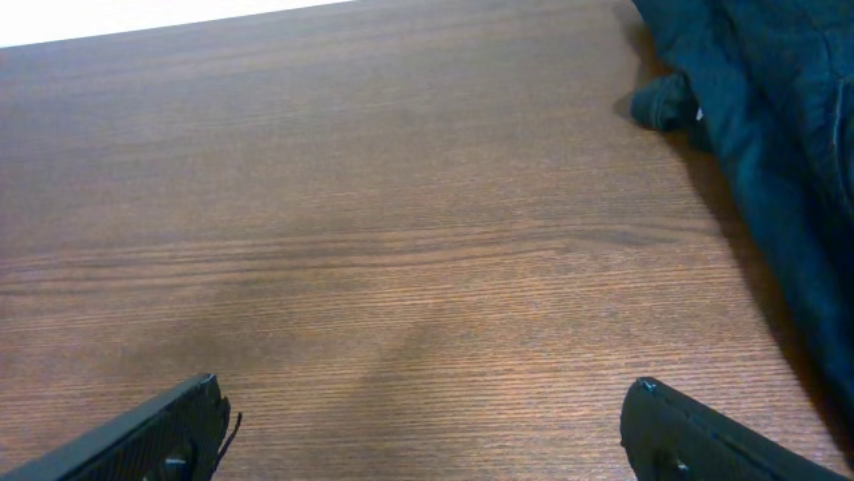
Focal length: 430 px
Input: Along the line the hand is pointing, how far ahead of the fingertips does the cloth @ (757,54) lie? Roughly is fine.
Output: That'd be 23 cm.
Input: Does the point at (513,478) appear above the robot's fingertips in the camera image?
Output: No.
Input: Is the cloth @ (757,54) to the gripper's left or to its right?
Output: Looks like right.
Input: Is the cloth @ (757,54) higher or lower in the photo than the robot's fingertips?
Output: In the photo, the cloth @ (757,54) appears higher than the robot's fingertips.
